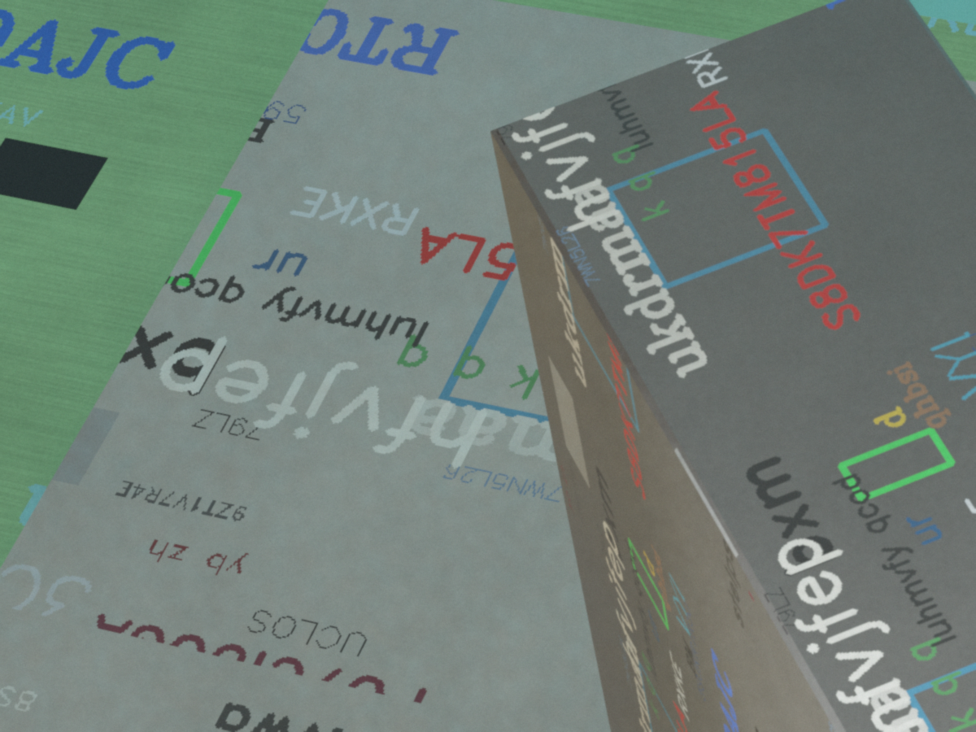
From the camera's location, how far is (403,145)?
82.3 cm

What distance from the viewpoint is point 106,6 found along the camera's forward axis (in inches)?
34.55

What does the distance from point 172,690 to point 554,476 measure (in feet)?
0.257

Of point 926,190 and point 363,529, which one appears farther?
point 363,529

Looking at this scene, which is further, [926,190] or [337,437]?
[337,437]

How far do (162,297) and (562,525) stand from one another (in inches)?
3.91

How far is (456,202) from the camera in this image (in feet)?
2.659

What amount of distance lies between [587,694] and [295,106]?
16.0 cm

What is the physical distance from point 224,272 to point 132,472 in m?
0.050

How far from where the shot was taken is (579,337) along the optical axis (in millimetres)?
545

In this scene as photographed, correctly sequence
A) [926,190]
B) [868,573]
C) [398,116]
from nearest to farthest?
[868,573], [926,190], [398,116]

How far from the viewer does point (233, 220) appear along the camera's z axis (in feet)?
2.676

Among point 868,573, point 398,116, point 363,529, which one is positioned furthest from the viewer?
point 398,116

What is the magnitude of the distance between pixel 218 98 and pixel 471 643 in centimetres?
16.2

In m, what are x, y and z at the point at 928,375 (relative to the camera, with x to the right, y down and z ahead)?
(0.053, 0.001, 0.512)

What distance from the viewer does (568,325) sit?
549 millimetres

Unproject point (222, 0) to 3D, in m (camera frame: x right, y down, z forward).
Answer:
(-0.054, -0.074, 0.874)

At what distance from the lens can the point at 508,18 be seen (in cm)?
84.3

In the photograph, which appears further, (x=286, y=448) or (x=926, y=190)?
(x=286, y=448)

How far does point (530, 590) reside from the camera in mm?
744

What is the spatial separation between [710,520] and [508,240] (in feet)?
0.985

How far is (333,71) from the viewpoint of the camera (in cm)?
84.0

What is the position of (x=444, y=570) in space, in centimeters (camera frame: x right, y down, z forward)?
(-0.8, 3.6, 75.0)
